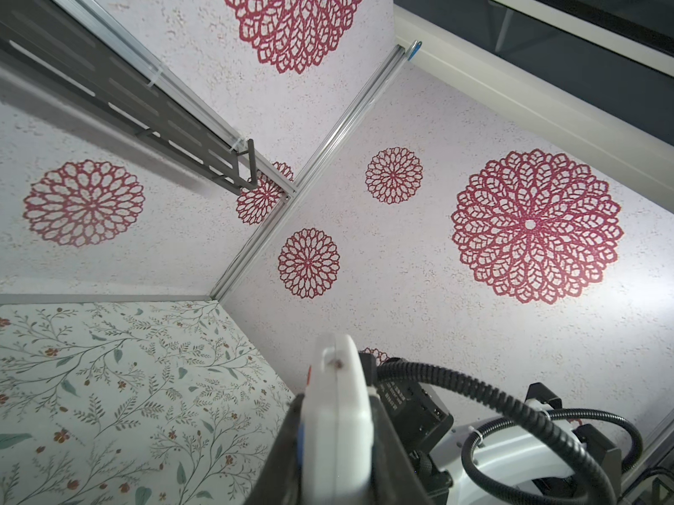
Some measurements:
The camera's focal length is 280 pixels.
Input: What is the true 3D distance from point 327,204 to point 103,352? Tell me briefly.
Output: About 0.630 m apart.
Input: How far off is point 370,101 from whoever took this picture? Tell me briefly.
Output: It's about 0.877 m away.
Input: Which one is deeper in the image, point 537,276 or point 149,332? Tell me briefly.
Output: Point 537,276 is more distant.
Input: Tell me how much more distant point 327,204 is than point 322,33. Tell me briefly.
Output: Something like 0.266 m.
